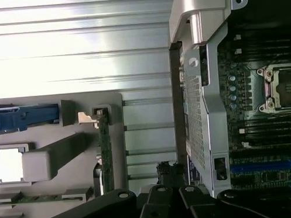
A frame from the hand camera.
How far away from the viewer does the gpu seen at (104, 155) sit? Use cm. Close to 29.9cm.
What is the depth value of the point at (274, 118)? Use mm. It's about 337mm away.
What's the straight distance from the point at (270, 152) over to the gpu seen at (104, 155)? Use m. 0.246m
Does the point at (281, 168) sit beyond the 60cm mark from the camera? No
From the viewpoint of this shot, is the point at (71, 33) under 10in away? No
